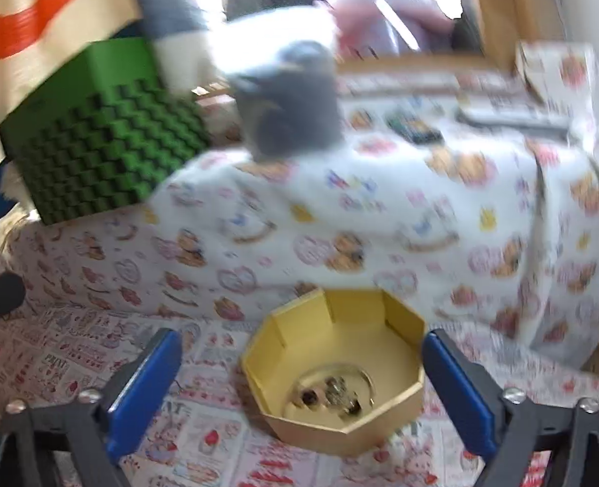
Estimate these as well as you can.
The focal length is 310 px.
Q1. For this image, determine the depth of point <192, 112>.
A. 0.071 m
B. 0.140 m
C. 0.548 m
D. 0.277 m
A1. D.

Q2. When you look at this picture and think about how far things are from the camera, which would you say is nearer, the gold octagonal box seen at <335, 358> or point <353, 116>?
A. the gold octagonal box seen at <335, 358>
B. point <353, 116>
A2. A.

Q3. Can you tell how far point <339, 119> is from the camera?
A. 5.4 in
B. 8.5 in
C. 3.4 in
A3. B.

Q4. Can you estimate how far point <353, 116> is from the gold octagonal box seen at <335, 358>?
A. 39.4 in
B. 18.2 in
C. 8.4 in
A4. C.

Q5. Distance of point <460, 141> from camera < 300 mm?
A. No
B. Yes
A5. B.

